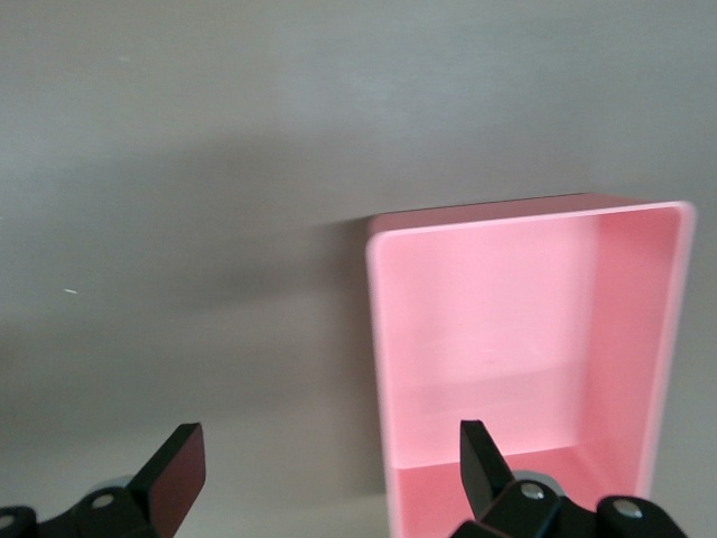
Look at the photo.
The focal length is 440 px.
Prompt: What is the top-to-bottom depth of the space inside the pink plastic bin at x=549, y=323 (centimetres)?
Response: 9

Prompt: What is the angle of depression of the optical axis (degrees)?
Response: 71

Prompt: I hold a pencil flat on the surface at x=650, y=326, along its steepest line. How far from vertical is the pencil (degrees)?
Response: 4

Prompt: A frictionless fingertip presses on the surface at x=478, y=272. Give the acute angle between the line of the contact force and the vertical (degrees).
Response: 0

